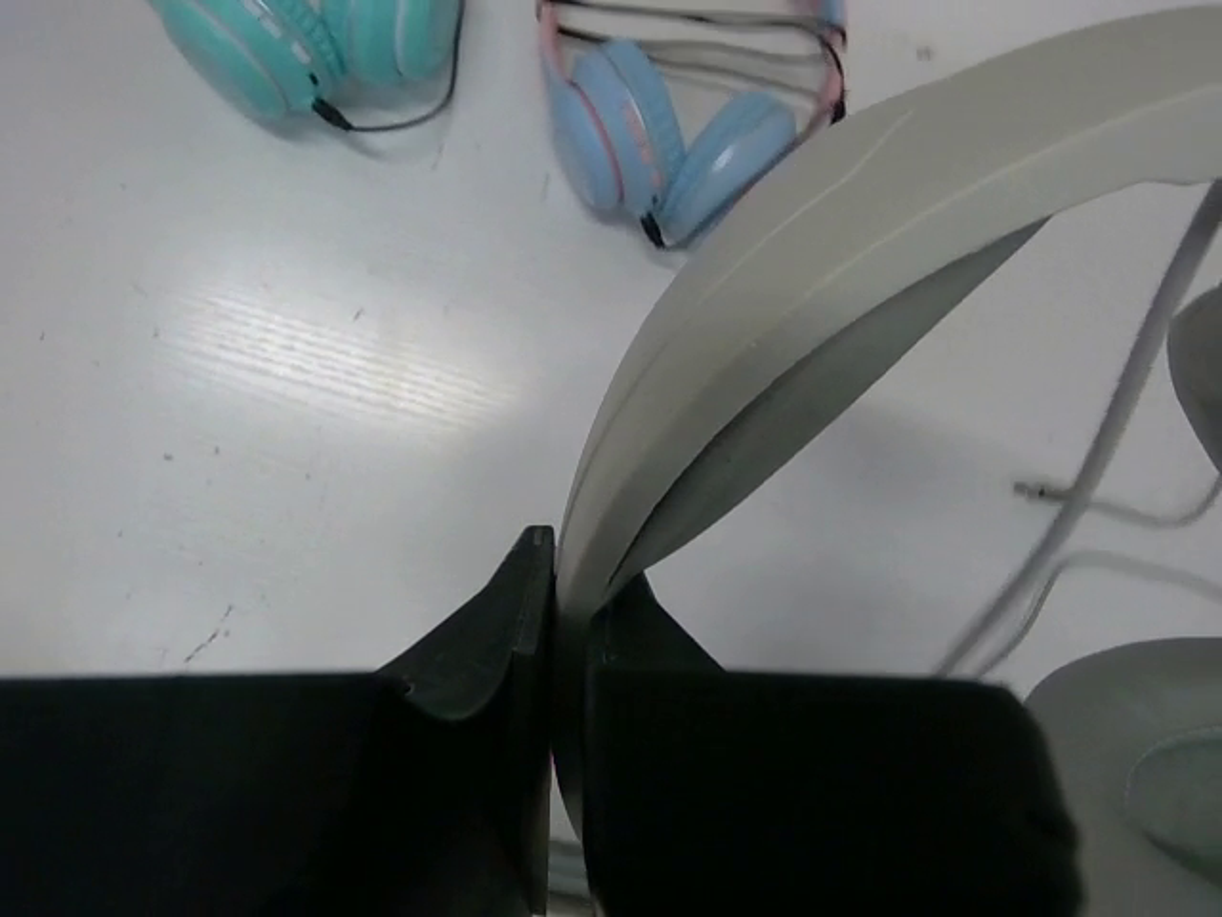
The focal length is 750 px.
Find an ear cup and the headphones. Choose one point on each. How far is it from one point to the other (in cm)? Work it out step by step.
Ear cup: at (753, 132), depth: about 38.8 cm
Headphones: at (277, 56), depth: about 35.9 cm
Difference across the image: about 23.6 cm
Depth difference = 38.8 - 35.9 = 2.9 cm
Straight-line distance = sqrt(difference across the image^2 + depth difference^2) = sqrt(23.6^2 + 2.9^2) = 23.8 cm
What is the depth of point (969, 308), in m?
0.496
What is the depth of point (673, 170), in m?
0.395
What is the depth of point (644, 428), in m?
0.089
